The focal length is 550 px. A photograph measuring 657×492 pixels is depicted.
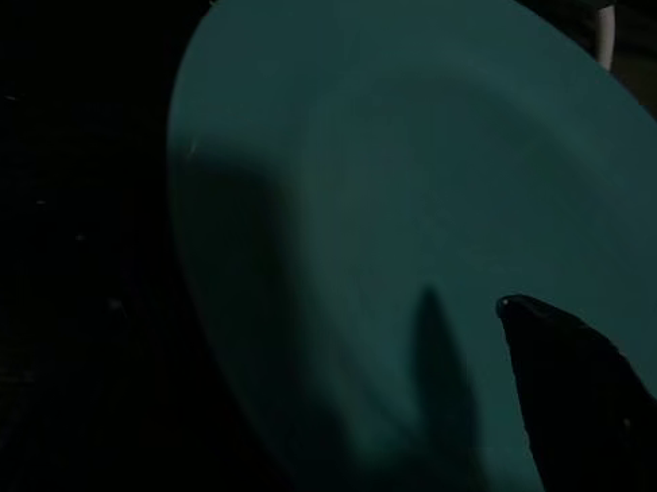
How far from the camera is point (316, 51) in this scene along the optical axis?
154 millimetres

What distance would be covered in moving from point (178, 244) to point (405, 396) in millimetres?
59

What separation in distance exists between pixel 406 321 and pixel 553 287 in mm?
59

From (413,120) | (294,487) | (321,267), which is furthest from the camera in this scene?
(413,120)

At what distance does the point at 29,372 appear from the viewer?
103mm

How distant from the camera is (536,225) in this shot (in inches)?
6.97

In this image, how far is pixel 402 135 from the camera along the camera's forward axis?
0.554 feet

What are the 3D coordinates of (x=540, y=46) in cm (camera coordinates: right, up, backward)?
(8.1, 7.7, -21.6)

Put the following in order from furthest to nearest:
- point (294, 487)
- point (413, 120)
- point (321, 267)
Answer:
point (413, 120), point (321, 267), point (294, 487)

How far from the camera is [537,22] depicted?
0.22 meters

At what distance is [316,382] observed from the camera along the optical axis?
0.11 metres

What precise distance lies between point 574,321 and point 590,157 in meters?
0.14

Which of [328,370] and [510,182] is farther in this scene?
[510,182]

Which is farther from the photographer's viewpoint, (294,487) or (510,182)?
(510,182)

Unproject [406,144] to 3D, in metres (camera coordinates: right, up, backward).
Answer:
(0.023, 0.031, -0.168)

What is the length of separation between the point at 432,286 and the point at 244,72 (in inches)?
2.76

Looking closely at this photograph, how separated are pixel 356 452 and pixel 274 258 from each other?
4.3 centimetres

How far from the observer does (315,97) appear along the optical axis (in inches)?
5.90

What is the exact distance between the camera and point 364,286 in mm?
132

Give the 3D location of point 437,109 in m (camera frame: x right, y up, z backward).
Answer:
(0.036, 0.045, -0.183)

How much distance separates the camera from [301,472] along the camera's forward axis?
94mm

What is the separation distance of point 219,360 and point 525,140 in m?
0.15
